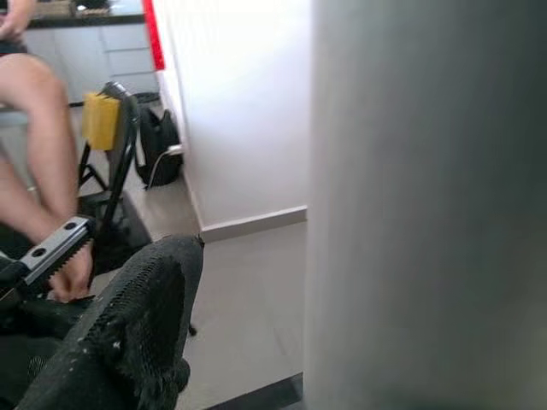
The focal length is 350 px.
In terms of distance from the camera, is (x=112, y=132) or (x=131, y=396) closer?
(x=131, y=396)

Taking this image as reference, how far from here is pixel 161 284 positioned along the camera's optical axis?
0.240ft

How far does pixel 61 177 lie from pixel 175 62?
0.44m

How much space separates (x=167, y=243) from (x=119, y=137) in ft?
2.60

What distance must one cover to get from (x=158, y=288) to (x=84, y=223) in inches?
5.84

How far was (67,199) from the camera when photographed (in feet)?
2.76

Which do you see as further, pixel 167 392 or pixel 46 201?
pixel 46 201

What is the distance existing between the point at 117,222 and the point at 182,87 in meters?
0.43

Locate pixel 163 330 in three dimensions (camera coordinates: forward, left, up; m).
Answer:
(0.072, 0.023, -0.028)

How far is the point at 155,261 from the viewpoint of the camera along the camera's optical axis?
0.253ft

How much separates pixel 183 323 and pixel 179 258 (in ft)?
0.05

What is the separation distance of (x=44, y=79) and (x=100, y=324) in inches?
39.30

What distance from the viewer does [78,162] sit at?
0.88 metres

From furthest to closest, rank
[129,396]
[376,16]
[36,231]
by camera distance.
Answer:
[36,231]
[376,16]
[129,396]

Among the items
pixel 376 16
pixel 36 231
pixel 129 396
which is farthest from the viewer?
pixel 36 231

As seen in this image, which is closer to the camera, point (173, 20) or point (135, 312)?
point (135, 312)

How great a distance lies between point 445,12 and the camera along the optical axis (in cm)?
7.8

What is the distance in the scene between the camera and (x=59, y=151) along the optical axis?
0.84 metres

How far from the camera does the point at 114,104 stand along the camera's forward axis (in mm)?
806

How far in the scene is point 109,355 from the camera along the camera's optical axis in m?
0.06

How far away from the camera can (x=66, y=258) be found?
18.5 cm

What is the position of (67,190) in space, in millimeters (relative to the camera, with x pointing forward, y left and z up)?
(846, 499, 21)

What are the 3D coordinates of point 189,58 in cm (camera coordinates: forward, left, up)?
(98.3, 23.3, 40.0)
